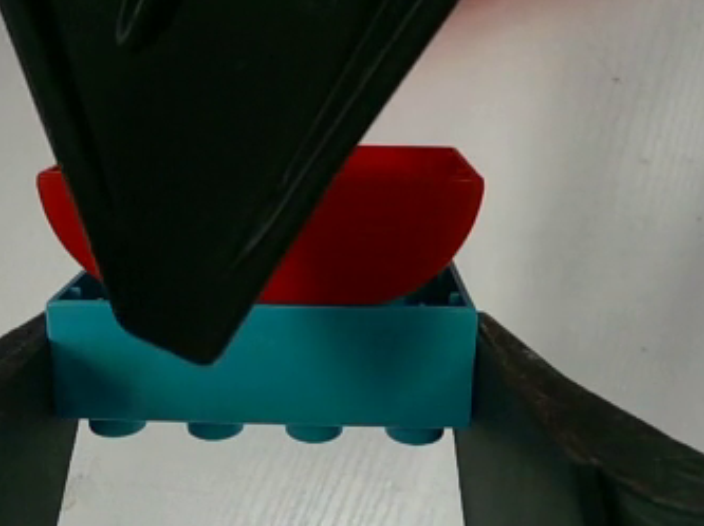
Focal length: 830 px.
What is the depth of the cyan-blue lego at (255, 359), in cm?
12.3
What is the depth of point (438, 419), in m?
0.122
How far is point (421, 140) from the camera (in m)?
0.334
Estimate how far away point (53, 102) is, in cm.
7.9
